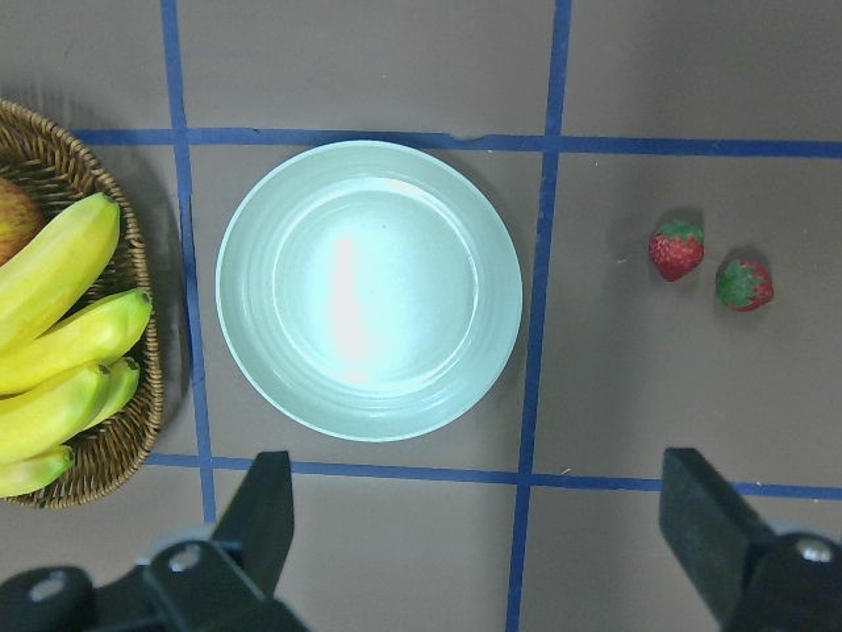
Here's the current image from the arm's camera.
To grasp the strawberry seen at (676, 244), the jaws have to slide right.
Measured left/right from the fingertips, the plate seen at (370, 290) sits 58 mm left.
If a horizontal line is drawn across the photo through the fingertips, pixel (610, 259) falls above it.
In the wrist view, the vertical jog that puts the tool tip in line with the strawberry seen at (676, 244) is 36 mm up.
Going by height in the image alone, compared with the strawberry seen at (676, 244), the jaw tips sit lower.
